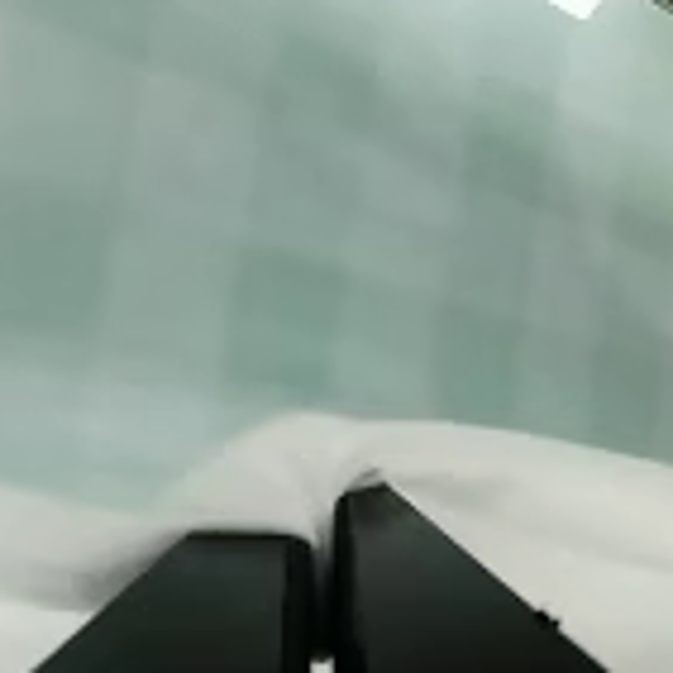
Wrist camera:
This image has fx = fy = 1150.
Q: Judge whether the point at column 565, row 145 lies more than 30 centimeters away from the camera. Write 1 for yes and 0 for no.
A: 1
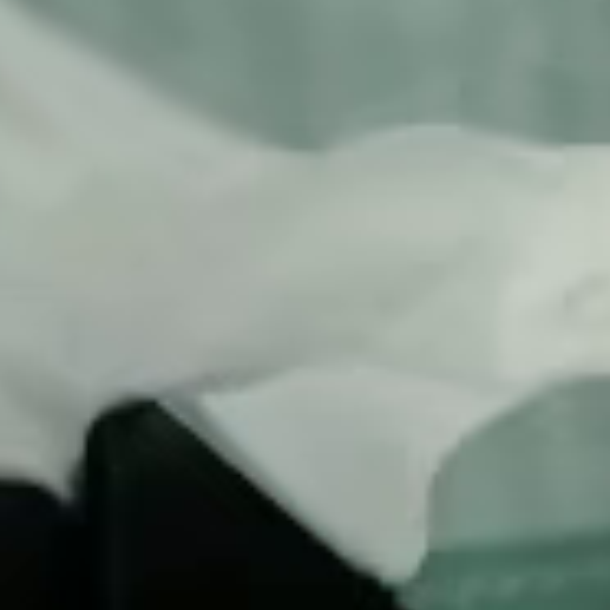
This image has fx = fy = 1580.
Q: Judge whether the point at column 449, row 81 lies more than 100 centimeters away from the camera. Write 1 for yes and 0 for no.
A: 0
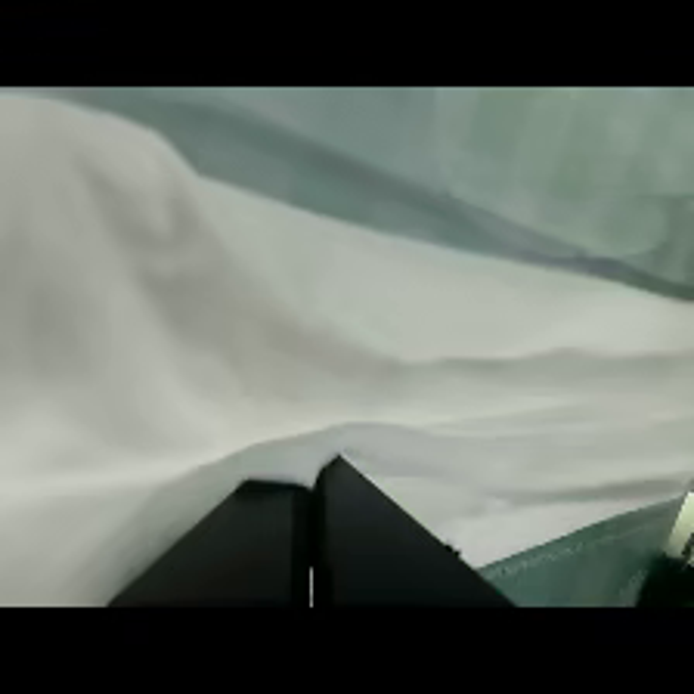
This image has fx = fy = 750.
Q: Judge whether the point at column 456, row 113 lies more than 40 centimeters away from the camera. Write 1 for yes and 0 for no.
A: 0
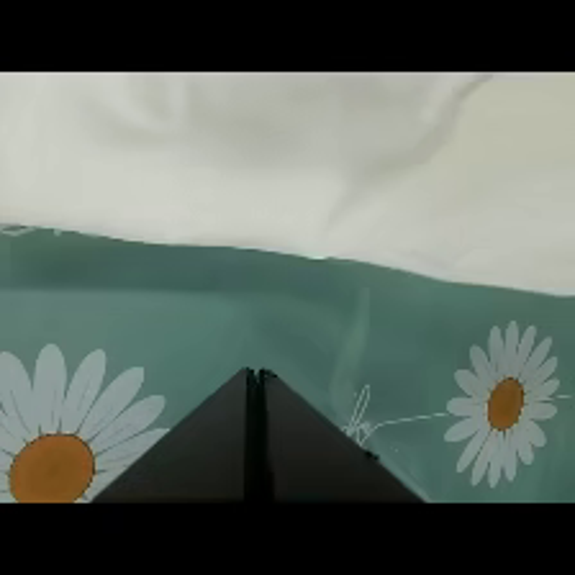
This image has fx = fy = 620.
Q: Judge whether the point at column 568, row 458 lies more than 30 centimeters away from the camera. Write 1 for yes and 0 for no.
A: 1
